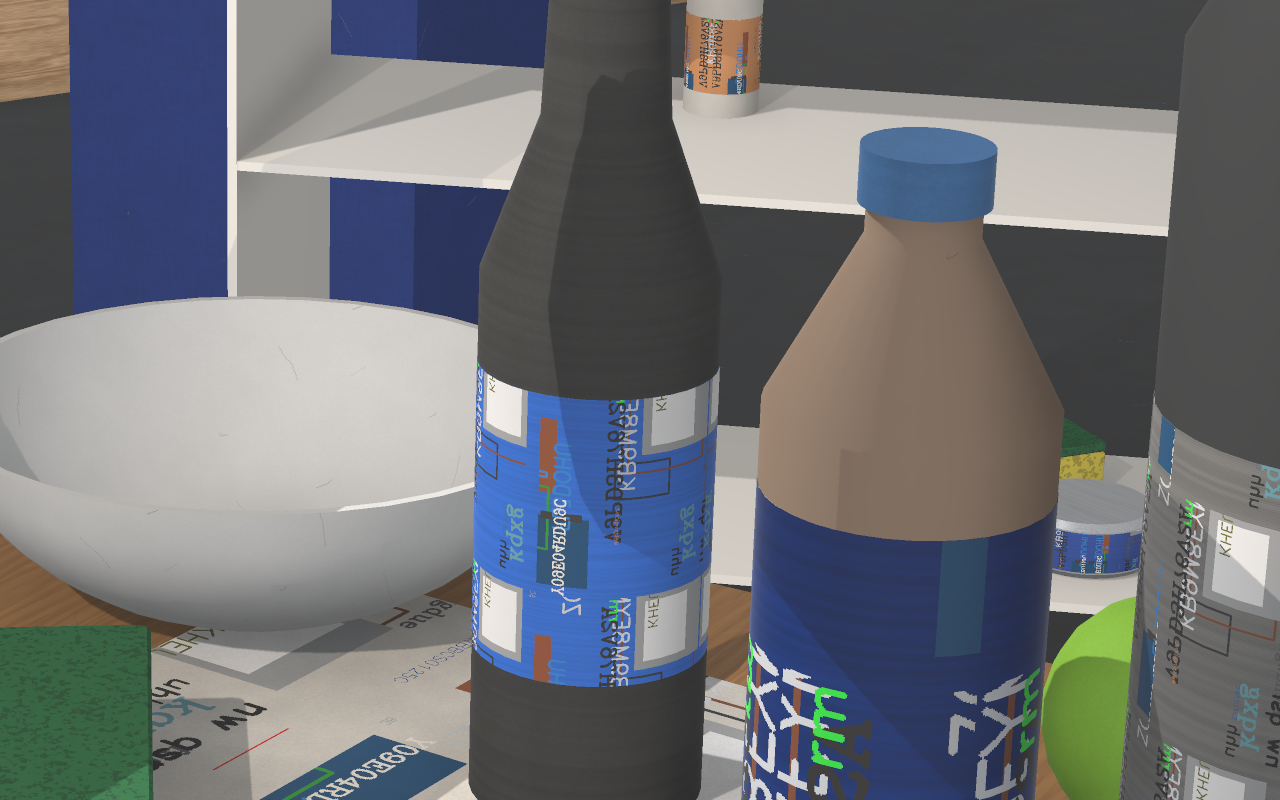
* **depth order the bottle near <905, 508> vs the bowl near <244, 445> - farther:** the bowl
* **the bowl near <244, 445> / the bottle near <905, 508> distance:** 37.7 cm
* **depth of pixel <95, 391>:** 111.5 cm
* **farther from viewpoint pixel <170, 458> vs pixel <769, 353>:** pixel <769, 353>
* **depth to pixel <1154, 203>:** 212.8 cm
* **viewer distance to pixel <942, 641>:** 80.5 cm
